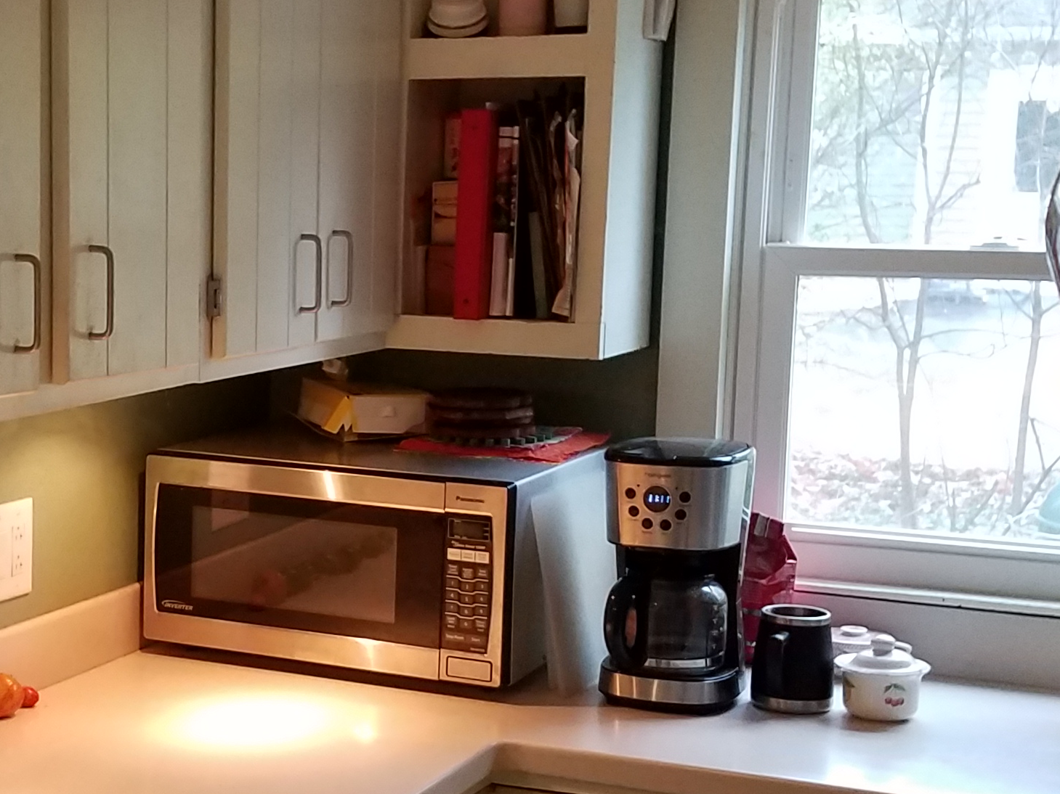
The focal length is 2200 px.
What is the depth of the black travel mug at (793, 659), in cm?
304.8
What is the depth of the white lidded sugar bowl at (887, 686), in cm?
300.4
